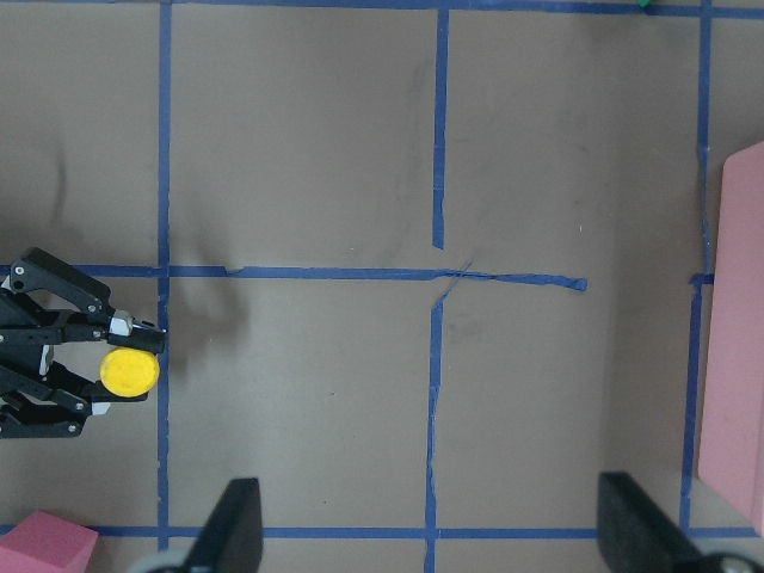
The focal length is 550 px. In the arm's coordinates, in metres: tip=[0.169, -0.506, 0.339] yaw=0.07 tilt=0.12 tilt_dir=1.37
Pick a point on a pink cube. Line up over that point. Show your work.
Pink cube: pixel (45, 543)
Going straight down, the gripper lands at: (390, 358)
Error right in the picture ≈ -0.292 m
Error up in the picture ≈ -0.146 m
Picture right, in the arm's axes = (cos(yaw), sin(yaw)) = (cos(0.07), sin(0.07)) = (0.998, 0.070)
Picture up, in the arm's axes = (-sin(yaw), cos(yaw)) = (-0.070, 0.998)
Move = error right * picture right + error up * picture up = -0.292 * (0.998, 0.070) + (-0.146) * (-0.070, 0.998) = (-0.281, -0.166) m
New position = tip + move = (0.169, -0.506) + (-0.281, -0.166) = (-0.112, -0.672) m
Length of the move = sqrt((-0.281)^2 + (-0.166)^2) = 0.326 m
Lined up before moving (within 0.02 m)? 0.326 >= 0.02, so no
